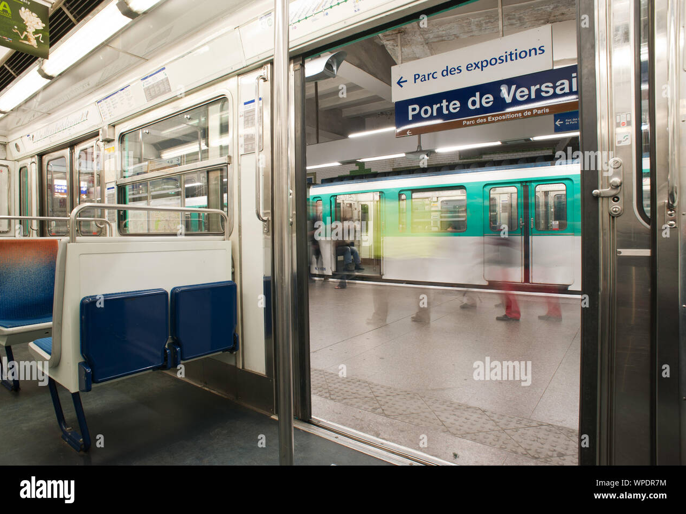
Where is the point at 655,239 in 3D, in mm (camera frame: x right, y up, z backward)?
(1165, 64, -1396)

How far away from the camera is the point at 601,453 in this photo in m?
1.53

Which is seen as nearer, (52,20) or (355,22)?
(355,22)

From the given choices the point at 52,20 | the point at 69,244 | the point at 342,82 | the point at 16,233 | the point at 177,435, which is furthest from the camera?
the point at 342,82

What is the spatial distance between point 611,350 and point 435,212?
6.28 metres

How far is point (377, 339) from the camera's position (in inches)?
179

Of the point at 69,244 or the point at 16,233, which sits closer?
the point at 69,244

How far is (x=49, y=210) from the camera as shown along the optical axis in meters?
5.74

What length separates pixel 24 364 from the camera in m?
3.56

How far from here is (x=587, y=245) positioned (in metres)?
1.53

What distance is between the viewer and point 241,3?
2.66m

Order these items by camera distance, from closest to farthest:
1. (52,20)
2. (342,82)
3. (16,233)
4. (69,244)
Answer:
(69,244), (52,20), (16,233), (342,82)

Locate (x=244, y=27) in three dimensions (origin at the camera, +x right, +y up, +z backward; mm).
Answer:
(-678, 1589, -2596)

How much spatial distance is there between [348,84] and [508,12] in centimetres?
458

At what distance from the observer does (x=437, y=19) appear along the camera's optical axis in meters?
5.37

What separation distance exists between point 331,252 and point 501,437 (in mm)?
7397

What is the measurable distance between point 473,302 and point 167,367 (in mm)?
5450

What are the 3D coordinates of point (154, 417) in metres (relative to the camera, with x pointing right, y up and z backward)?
(-1.29, -1.10, -2.58)

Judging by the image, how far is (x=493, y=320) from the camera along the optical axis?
211 inches

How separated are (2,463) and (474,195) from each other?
279 inches

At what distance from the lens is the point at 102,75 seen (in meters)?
4.03

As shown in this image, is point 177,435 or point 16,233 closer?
point 177,435

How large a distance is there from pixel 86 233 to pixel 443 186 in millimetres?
6025
